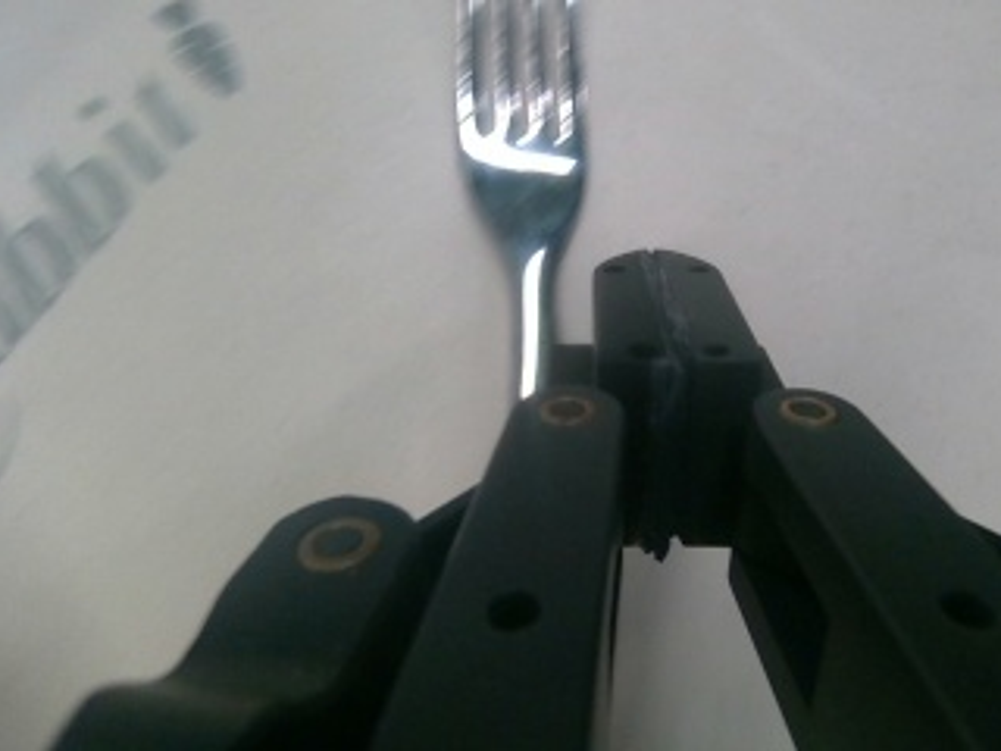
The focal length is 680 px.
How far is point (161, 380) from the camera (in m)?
0.12
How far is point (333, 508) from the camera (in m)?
0.07
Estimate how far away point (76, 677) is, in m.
0.11
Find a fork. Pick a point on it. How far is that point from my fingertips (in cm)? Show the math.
Where the fingertips would meet: pixel (633, 346), depth: about 10.8 cm
Fork: pixel (517, 79), depth: about 13.1 cm
Ahead = object depth - fingertip depth = 13.1 - 10.8 = 2.3 cm
Right of the fingertips: about -2.1 cm
Down from the fingertips: about -5.3 cm
Distance = sqrt(ahead^2 + right^2 + down^2) = sqrt(2.3^2 + (-2.1)^2 + (-5.3)^2) = 6.1 cm
